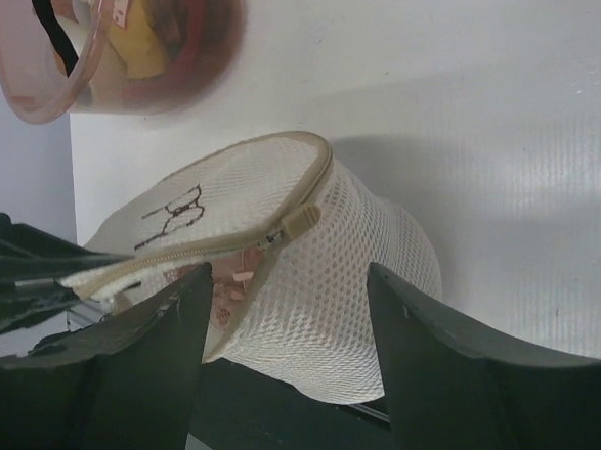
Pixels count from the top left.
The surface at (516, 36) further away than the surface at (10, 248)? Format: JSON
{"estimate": true}
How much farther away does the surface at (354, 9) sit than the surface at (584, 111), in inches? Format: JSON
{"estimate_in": 3.7}
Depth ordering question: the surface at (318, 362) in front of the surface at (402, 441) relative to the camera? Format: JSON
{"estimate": false}
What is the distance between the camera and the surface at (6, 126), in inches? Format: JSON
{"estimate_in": 29.1}
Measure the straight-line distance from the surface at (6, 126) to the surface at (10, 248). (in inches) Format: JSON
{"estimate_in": 29.3}
